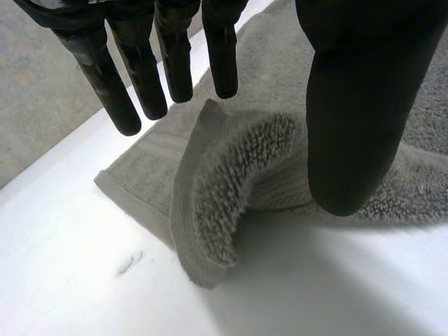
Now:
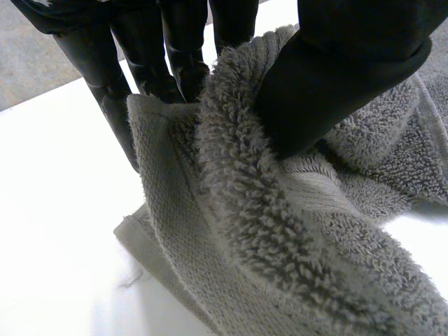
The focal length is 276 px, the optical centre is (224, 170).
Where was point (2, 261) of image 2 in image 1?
[25, 290]
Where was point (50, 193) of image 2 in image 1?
[55, 229]
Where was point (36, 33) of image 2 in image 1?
[22, 107]
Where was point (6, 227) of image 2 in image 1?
[25, 265]
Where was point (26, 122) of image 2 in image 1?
[29, 184]
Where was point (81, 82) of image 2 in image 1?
[70, 138]
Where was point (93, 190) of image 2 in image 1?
[89, 214]
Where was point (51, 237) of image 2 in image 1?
[61, 259]
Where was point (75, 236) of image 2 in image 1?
[79, 252]
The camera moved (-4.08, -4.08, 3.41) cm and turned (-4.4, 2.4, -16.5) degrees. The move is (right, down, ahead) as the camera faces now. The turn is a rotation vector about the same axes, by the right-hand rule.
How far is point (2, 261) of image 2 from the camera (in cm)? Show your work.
Same point in image 1: (25, 290)
Lens distortion: small
With the camera's turn undone = (25, 290) rotated by (4.4, -2.4, 16.5) degrees = (-12, 206)
Disparity in y = 206 − 261 = -55 px
Pixels from centre = 206 − 170 = 36 px
Depth = (focal length × move down − pixels from centre × move ahead) / disparity = (276 × (-4.08) − 36 × 3.41) / (-55) = (-1126.08 − 122.76) / (-55) = -1248.84 / (-55) = 22.7 cm
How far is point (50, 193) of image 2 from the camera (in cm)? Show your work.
Same point in image 1: (55, 229)
Lens distortion: small
With the camera's turn undone = (55, 229) rotated by (4.4, -2.4, 16.5) degrees = (33, 156)
Disparity in y = 156 − 193 = -37 px
Pixels from centre = 156 − 170 = -14 px
Depth = (focal length × move down − pixels from centre × move ahead) / disparity = (276 × (-4.08) − (-14) × 3.41) / (-37) = (-1126.08 − (-47.74)) / (-37) = -1078.34 / (-37) = 29.1 cm
